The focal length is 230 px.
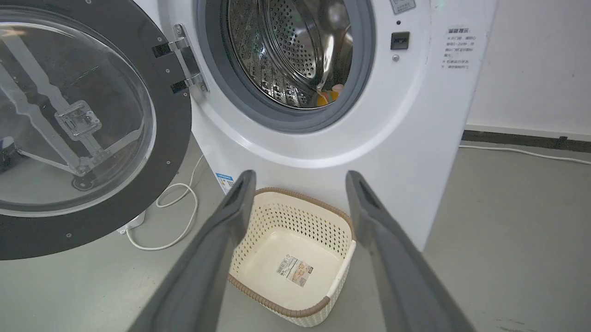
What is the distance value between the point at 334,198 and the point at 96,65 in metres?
0.509

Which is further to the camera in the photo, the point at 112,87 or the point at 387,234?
the point at 112,87

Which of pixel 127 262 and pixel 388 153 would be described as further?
pixel 127 262

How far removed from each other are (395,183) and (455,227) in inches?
12.28

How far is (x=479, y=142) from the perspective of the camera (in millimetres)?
800

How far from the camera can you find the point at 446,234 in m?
0.575

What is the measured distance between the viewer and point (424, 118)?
0.325 metres

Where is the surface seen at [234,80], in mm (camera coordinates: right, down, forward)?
(-131, -187, 504)

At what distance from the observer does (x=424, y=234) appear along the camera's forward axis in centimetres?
47.4

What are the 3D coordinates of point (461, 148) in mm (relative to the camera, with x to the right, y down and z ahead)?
(603, -54, 796)

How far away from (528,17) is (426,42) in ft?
1.946

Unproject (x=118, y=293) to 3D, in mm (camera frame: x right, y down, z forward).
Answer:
(-484, 361, 608)

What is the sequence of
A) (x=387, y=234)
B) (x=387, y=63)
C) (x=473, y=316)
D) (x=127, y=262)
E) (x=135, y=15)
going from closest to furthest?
(x=387, y=234), (x=387, y=63), (x=135, y=15), (x=473, y=316), (x=127, y=262)

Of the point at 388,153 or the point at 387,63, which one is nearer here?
the point at 387,63

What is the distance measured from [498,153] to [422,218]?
55.1 centimetres

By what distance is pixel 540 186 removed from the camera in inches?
24.28

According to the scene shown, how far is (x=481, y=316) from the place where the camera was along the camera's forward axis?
429mm

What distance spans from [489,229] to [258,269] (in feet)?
1.976

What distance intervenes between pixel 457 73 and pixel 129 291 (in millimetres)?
870

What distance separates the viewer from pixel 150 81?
0.416 meters

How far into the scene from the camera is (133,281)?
63.0cm

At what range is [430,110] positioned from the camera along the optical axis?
315mm

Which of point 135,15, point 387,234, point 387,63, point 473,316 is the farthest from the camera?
point 473,316
